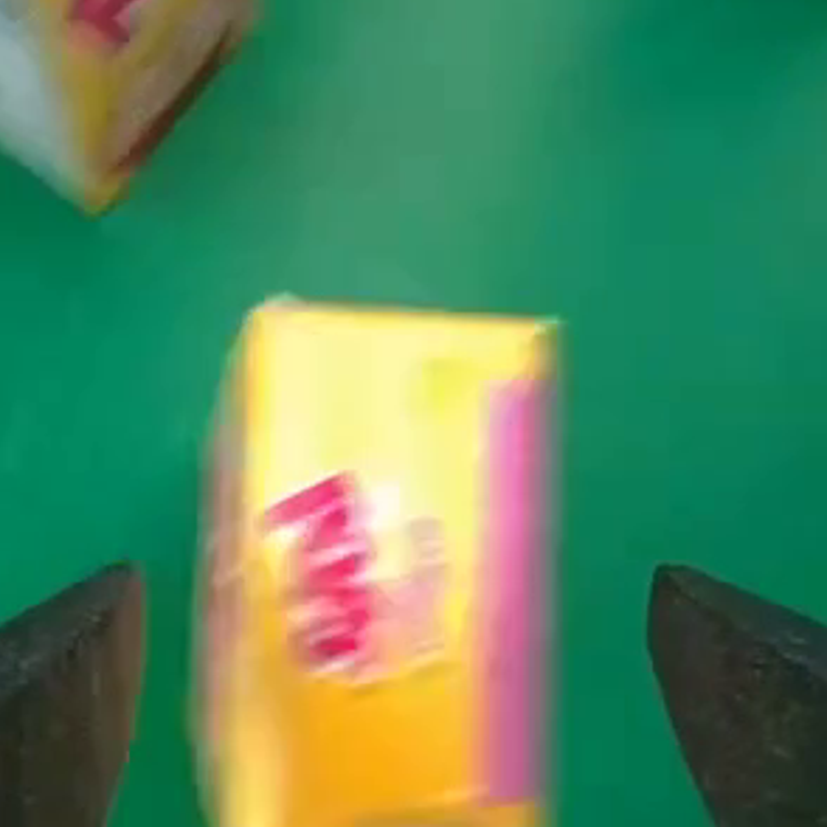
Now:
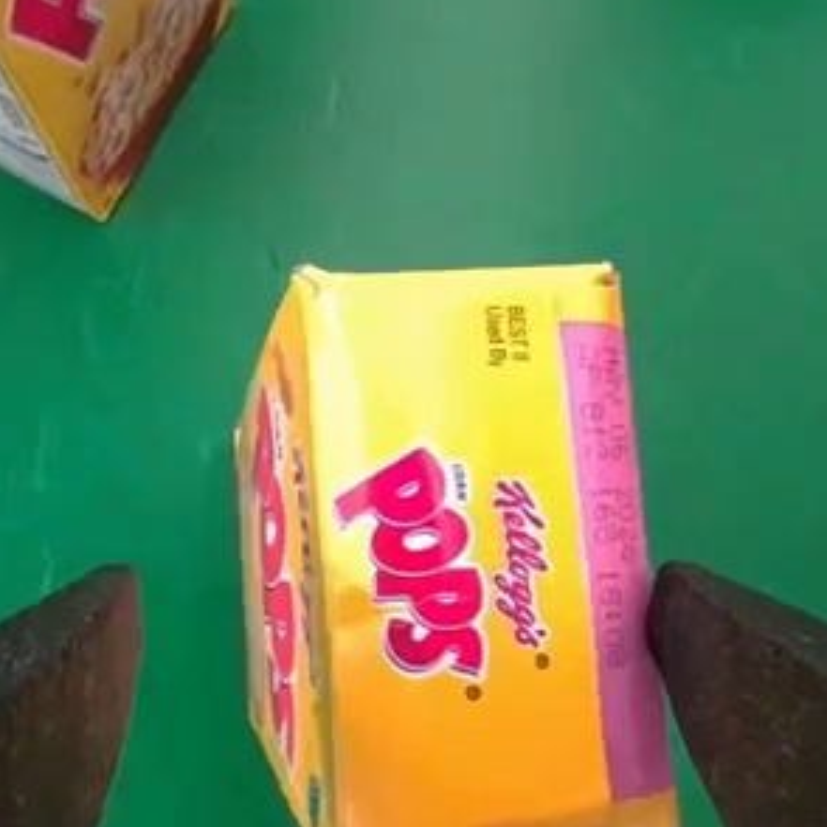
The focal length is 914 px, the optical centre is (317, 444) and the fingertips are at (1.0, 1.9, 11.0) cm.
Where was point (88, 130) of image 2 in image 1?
[105, 127]
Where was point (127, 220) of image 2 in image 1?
[122, 213]
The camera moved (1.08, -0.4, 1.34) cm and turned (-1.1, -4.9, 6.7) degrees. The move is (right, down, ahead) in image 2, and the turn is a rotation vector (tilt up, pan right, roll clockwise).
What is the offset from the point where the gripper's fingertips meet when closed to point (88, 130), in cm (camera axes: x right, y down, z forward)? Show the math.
Match in image 1: (105, 127)
Lens distortion: small
Without the rotation = (105, 127) rotated by (1.1, 4.9, -6.7) degrees = (149, 135)
Disparity in x = 149 - 88 = 61 px
Pixels from centre = 149 - 317 = -168 px
Depth = (focal length * move right - pixels from centre * move ahead) / disparity = (914 * 1.08 - (-168) * 1.34) / 61 = (987.12 - (-225.12)) / 61 = 1212.24 / 61 = 19.9 cm
Right of the camera = (x - centre x) * depth / focal length = (88 - 317) * 19.9 / 914 = -5.0 cm
Down from the camera = (y - centre y) * depth / focal length = (130 - 444) * 19.9 / 914 = -6.8 cm
From the fingertips = (right, down, depth) - fingertips = (-5.0, -6.8, 19.9) - (1.0, 1.9, 11.0) = (-6.0, -8.7, 8.9) cm
Would the fingertips close on that exact spot? no
